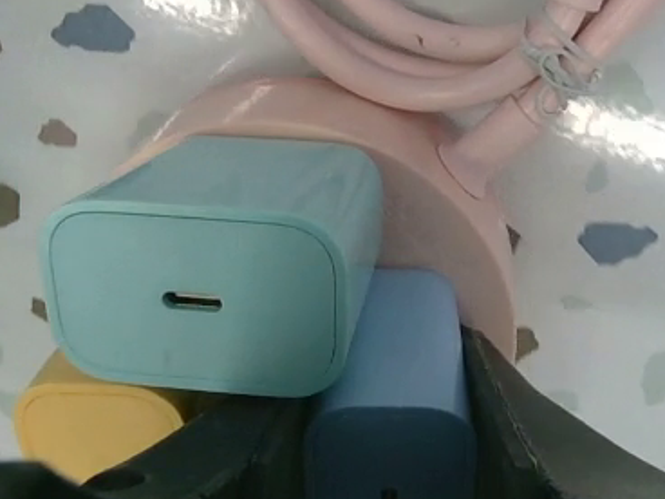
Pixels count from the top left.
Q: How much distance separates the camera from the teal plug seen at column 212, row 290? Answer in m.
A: 0.097 m
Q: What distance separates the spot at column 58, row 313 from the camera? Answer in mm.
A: 102 mm
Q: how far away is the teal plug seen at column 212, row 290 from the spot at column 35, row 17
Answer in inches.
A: 4.2 in
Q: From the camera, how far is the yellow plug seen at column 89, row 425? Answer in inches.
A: 4.4 in
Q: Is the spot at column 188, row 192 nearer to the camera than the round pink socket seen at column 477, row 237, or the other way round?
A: The spot at column 188, row 192
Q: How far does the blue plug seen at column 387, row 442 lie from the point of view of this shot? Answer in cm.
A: 9.9 cm
